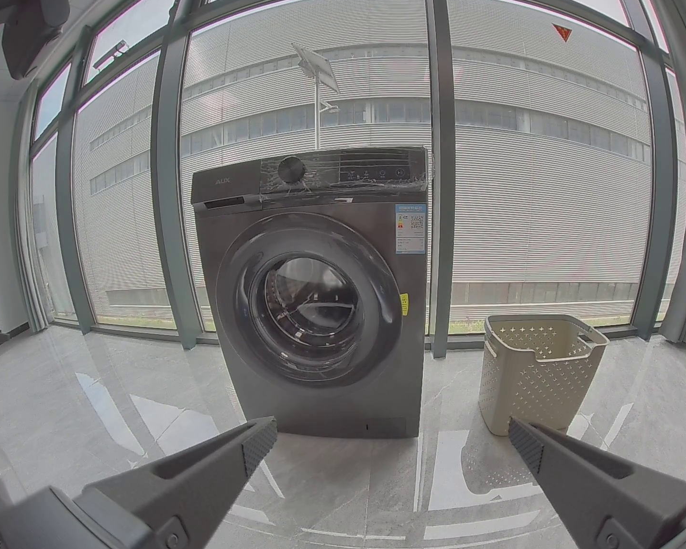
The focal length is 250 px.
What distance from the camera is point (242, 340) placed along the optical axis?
626mm

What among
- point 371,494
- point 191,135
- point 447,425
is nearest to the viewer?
point 371,494

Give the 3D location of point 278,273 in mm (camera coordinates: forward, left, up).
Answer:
(643, 167, 4)

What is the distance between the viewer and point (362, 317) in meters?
0.595

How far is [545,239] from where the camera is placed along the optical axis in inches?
38.36

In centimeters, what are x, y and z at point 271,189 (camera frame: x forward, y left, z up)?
(54.5, 16.1, 18.8)

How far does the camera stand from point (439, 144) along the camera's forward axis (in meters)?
0.903

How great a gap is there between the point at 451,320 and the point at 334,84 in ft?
4.259

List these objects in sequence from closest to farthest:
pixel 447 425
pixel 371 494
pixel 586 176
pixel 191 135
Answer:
pixel 371 494, pixel 447 425, pixel 586 176, pixel 191 135

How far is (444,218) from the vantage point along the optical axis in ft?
3.183

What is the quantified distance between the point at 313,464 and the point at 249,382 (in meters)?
0.311

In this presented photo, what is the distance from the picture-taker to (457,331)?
1176 mm

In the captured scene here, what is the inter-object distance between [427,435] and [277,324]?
23.26 inches

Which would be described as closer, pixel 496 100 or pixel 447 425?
pixel 447 425

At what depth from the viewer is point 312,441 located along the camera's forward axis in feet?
2.344

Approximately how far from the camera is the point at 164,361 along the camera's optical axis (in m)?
1.270

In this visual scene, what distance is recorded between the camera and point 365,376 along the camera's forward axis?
626 millimetres

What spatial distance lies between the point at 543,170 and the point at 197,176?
1.355 meters

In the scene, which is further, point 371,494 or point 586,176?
point 586,176

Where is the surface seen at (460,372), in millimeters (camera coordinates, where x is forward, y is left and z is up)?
(975, -515, -438)

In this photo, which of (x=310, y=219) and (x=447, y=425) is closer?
(x=310, y=219)

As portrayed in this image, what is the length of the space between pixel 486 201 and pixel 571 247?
55.6 centimetres

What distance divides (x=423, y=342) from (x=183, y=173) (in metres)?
1.537
